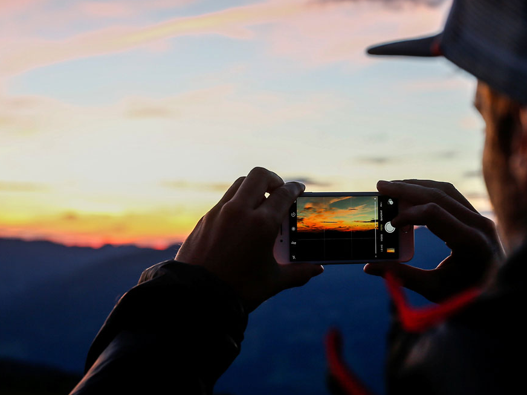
Query: The smartphone: how wide, in cm?
Result: Approximately 7.0 centimeters.
Query: Quick one: depth of the smartphone, in cm?
Result: Depth: 76.5 centimeters.
Query: Check the length of the smartphone. I need it in cm.
Result: Best guess, 13.4 centimeters.
